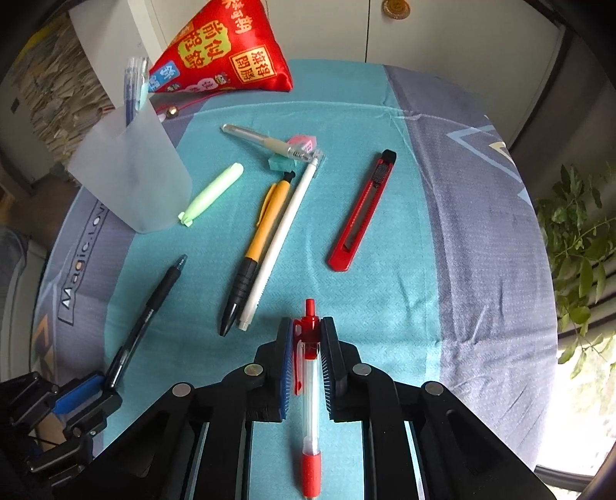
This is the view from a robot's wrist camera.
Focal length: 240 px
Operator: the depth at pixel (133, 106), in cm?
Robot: 10.0 cm
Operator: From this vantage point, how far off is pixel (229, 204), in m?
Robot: 0.178 m
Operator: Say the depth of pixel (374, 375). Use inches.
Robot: 3.0 in
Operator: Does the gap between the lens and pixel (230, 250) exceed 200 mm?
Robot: nope
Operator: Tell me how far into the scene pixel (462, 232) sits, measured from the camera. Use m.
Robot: 0.157 m
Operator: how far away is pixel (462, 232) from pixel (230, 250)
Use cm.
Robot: 17.8 cm
